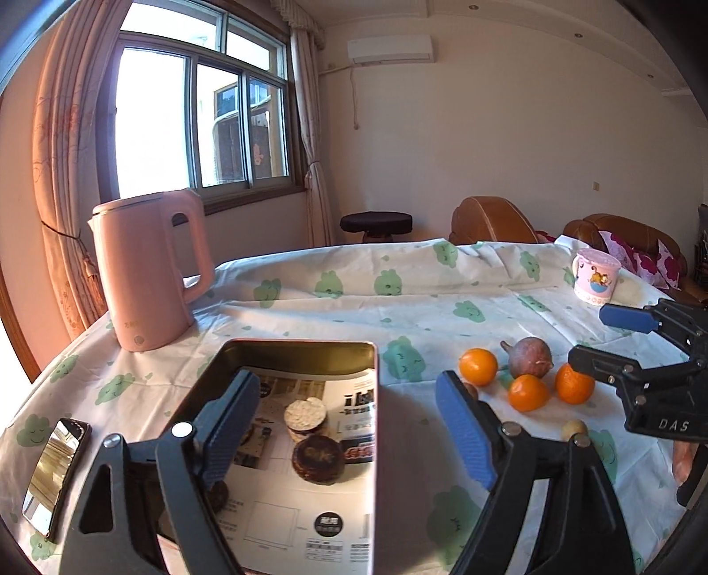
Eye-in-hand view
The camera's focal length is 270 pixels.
Is it the surface at (x=311, y=510) or the pink tin @ (x=305, y=345) that's farther from the camera? Reply in plain English.
=> The pink tin @ (x=305, y=345) is further away.
How far off is the surface at (x=345, y=139) from whoever took this picture? Round it. Reply in plain English.
=> Estimated at 2.24 metres.
Taking 3 metres as the threshold, is the surface at (x=371, y=178) beyond it from the camera?
=> No.
Find the depth of the surface at (x=166, y=367). Round it. Reply in plain English.
=> Around 0.27 metres.
What's the depth to the surface at (x=205, y=315)? Round it. Reply in plain English.
=> I'd estimate 0.39 metres.
The surface at (x=315, y=192) further away than the surface at (x=535, y=347)?
=> Yes.
